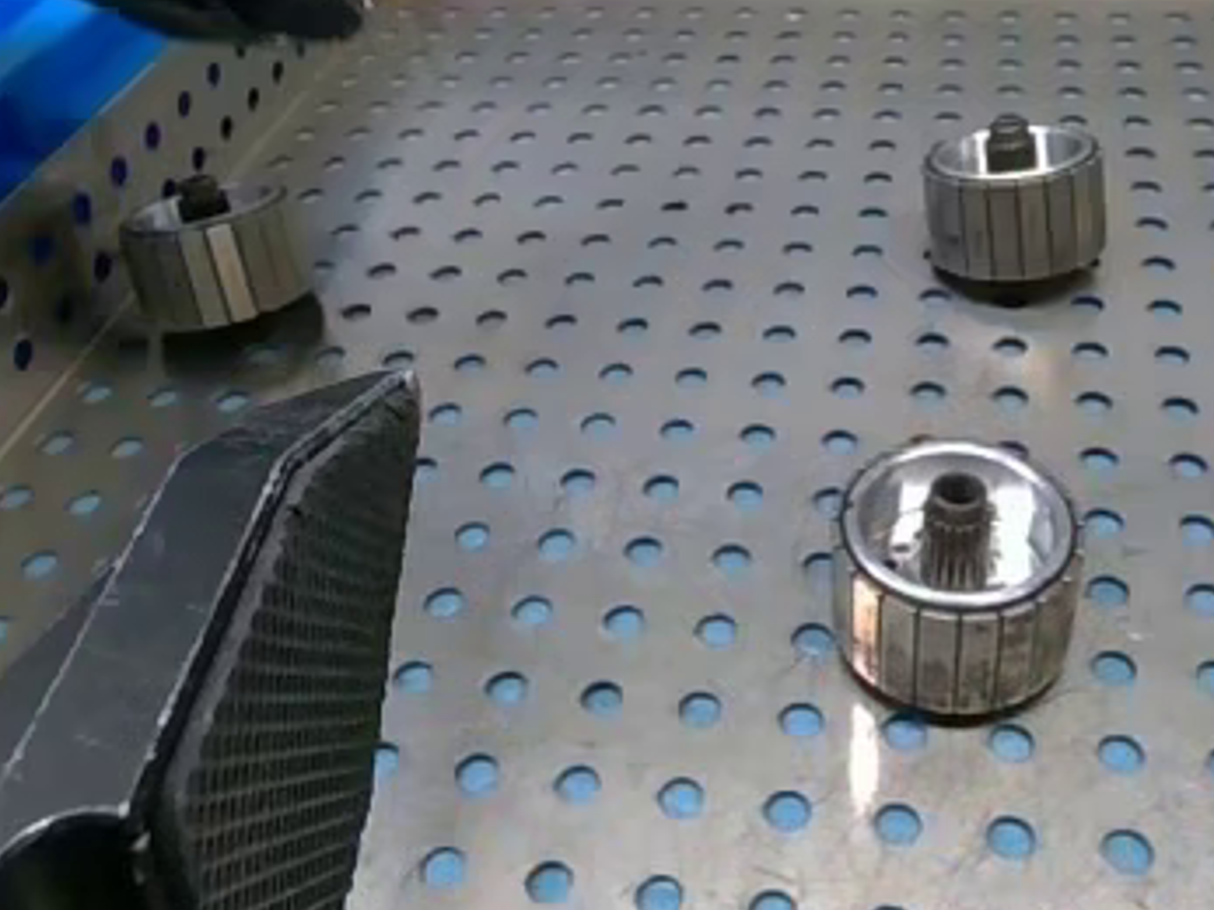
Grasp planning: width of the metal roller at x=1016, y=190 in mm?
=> 35 millimetres
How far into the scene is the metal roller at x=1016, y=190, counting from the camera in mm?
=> 268 millimetres
